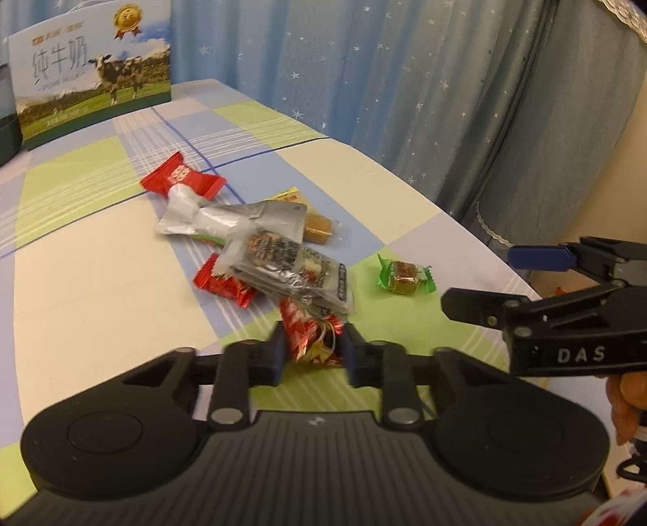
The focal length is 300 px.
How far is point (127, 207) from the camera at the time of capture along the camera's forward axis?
0.230m

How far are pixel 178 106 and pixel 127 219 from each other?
0.959 feet

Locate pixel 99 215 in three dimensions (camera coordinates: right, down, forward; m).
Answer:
(-0.194, -0.036, 0.218)

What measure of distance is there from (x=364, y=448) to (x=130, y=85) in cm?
53.6

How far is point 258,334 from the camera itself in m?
0.172

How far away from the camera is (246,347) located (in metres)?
0.097

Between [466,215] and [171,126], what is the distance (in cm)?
120.4

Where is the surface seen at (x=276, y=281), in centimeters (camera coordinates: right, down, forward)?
(-2.2, 1.4, 16.6)

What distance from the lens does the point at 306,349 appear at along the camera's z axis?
5.16 inches

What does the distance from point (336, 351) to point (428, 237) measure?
0.541ft

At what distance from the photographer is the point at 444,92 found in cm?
80.1

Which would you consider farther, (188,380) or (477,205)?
(477,205)

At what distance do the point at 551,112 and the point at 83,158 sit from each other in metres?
1.145

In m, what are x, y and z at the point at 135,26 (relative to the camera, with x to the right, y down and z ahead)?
(-0.276, -0.352, 0.296)

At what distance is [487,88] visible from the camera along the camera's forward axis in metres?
0.842

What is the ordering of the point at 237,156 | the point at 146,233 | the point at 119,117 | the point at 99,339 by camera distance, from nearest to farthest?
the point at 99,339, the point at 146,233, the point at 237,156, the point at 119,117

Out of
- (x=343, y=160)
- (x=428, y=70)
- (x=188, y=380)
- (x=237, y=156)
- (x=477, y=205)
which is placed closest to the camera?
(x=188, y=380)

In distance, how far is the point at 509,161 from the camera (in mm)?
931

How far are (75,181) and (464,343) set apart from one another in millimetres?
398

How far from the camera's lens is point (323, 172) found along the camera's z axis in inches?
12.19

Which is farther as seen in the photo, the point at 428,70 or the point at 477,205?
the point at 477,205

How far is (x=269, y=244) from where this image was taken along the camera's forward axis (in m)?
0.179

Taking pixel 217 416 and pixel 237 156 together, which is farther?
pixel 237 156
